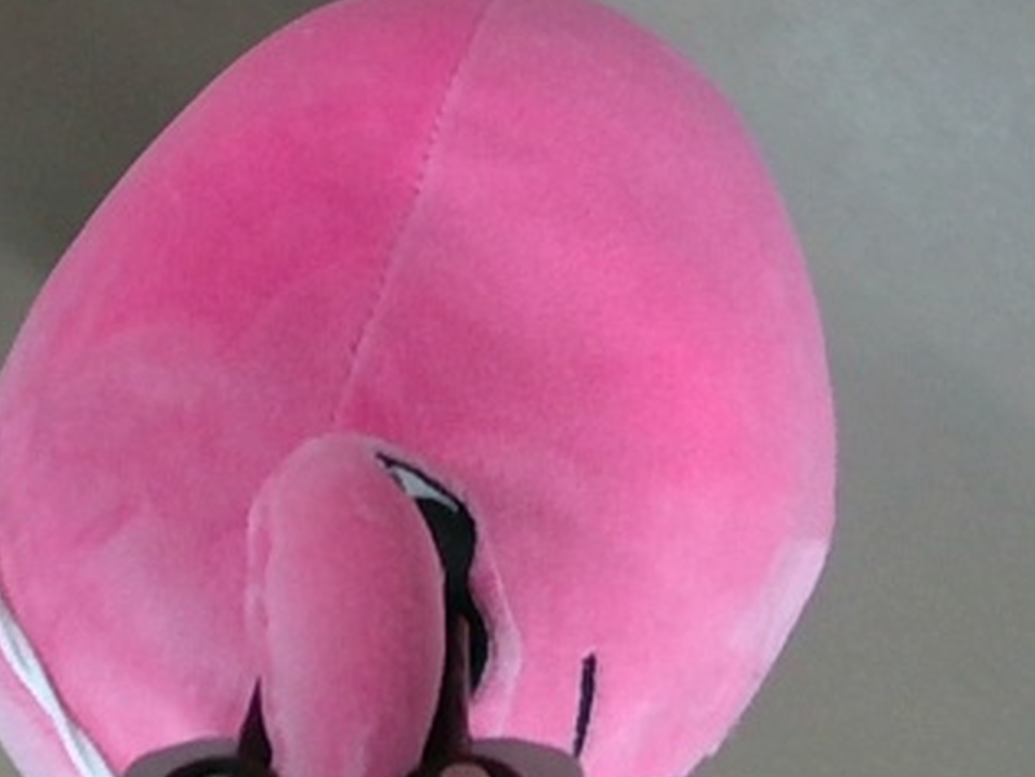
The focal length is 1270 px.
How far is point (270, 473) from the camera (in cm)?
17.2
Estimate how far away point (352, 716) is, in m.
0.126
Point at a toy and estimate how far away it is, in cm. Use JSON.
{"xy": [440, 316], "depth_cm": 18.5}
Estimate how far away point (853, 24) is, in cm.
47.6
